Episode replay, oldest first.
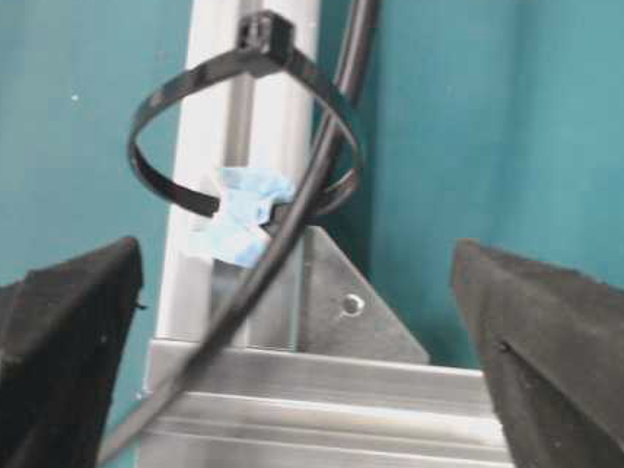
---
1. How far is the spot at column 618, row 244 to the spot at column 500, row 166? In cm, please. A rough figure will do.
4 cm
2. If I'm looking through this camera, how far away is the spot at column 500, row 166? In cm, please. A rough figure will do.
25 cm
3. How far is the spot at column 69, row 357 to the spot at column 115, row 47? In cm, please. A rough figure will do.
15 cm
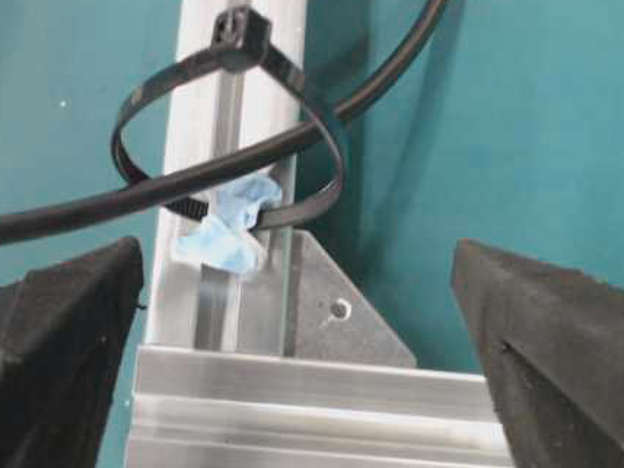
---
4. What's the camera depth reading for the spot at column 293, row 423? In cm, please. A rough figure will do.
20 cm
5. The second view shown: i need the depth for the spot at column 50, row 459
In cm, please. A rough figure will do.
12 cm
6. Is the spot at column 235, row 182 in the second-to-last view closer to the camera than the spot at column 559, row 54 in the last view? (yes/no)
yes
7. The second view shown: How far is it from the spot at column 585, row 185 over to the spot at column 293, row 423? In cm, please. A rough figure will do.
11 cm
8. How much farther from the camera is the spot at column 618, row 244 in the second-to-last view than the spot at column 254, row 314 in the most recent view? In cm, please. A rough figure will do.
5 cm
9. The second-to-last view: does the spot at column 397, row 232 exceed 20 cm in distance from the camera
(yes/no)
yes
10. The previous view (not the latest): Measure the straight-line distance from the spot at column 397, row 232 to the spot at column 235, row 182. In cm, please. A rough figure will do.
6 cm
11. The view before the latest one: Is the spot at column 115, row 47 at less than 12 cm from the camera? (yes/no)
no
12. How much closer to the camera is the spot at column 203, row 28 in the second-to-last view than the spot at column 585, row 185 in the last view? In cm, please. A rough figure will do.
4 cm
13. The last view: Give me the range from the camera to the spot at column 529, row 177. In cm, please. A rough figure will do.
26 cm
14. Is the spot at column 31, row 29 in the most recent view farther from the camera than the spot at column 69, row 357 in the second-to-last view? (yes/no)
yes
